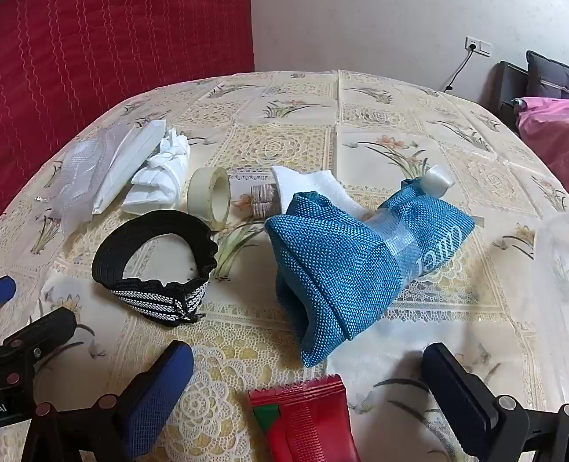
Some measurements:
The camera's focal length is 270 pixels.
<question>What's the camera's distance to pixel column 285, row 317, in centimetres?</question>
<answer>Maybe 11.7 cm.</answer>
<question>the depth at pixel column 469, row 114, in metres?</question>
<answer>It's 0.330 m away.</answer>
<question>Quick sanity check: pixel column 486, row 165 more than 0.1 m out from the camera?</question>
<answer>yes</answer>
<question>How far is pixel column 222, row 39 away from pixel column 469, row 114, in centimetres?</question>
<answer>~127.8 cm</answer>
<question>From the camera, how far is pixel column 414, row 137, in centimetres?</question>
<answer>Depth: 24.3 cm.</answer>
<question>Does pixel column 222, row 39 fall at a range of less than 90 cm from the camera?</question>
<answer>no</answer>
